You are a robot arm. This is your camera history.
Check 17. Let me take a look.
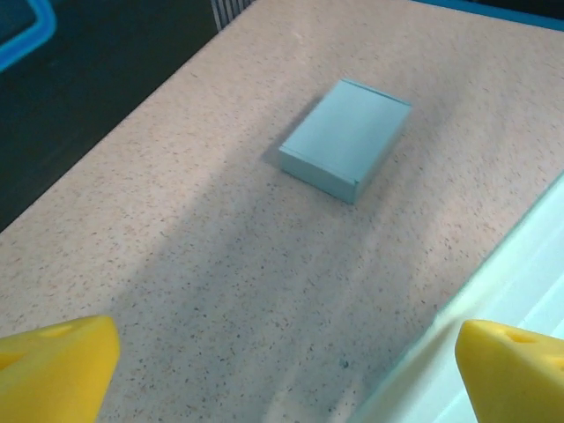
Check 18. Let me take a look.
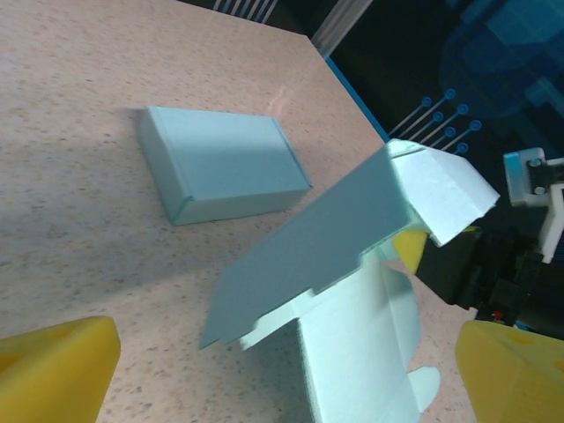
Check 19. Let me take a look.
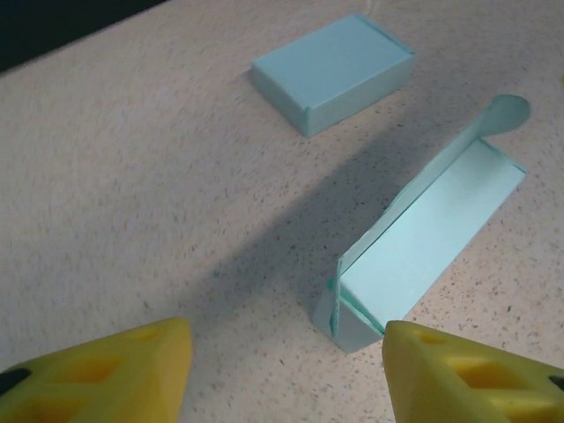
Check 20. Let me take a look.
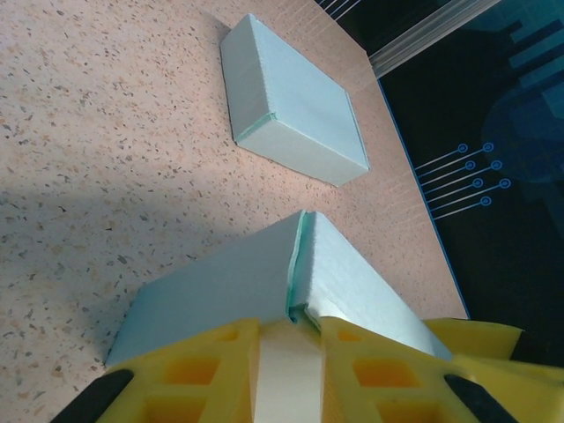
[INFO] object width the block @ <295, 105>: 171 millimeters
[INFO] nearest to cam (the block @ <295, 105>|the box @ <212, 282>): The box
